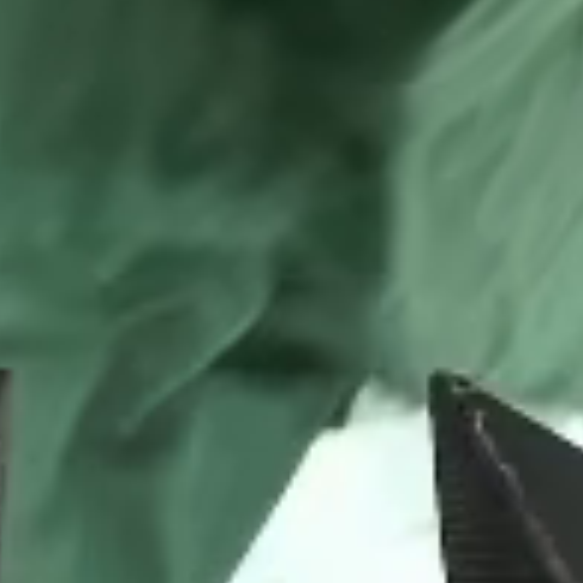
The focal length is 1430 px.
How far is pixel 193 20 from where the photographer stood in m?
0.308

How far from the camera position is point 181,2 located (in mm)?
303

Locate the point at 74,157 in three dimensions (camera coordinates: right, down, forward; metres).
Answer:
(-0.045, -0.028, 0.295)

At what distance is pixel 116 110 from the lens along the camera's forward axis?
301 millimetres

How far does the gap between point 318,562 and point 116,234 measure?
0.220 m

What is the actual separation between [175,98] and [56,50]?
0.042 metres

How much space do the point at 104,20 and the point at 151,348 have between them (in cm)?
8.7

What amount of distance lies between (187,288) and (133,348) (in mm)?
20

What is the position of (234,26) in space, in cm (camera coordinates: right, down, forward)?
(-1.3, -6.0, 32.0)

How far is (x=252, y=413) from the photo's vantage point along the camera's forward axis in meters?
0.400

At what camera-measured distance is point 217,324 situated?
35.6cm

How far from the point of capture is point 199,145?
1.072 feet

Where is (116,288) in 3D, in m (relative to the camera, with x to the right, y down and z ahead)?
(-0.040, -0.001, 0.322)

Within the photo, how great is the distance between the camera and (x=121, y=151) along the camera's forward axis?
307 mm

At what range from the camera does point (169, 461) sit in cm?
37.2

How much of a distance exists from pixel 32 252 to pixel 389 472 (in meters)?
0.253

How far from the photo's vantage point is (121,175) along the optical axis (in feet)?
1.014
